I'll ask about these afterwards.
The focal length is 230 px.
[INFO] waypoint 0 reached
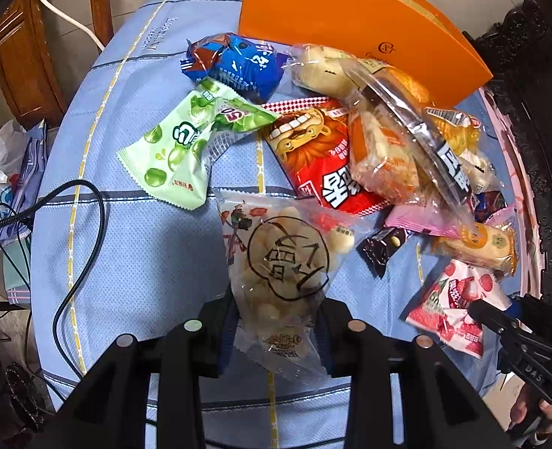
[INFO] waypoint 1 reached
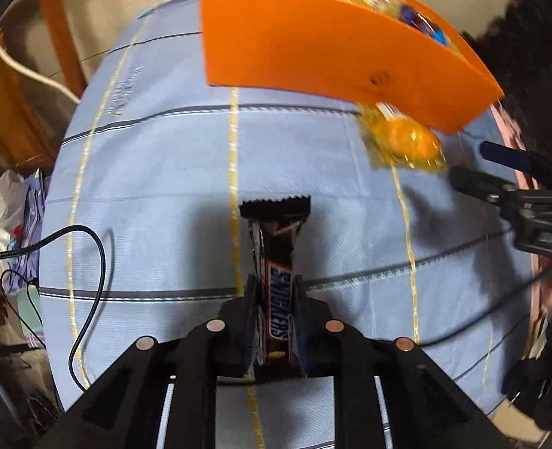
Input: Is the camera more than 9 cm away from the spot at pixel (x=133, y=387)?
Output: nope
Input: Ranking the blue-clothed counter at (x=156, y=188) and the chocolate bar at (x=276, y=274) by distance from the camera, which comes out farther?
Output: the blue-clothed counter
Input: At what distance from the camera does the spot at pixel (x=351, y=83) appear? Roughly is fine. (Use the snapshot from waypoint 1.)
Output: roughly 19 cm
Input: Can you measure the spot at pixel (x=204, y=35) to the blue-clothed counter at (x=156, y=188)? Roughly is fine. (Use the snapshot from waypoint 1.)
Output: roughly 14 cm
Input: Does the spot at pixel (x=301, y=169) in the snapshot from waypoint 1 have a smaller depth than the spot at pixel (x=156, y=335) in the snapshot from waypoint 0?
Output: nope
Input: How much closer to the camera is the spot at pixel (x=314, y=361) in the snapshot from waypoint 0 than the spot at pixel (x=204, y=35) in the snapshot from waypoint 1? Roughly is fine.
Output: 4 cm
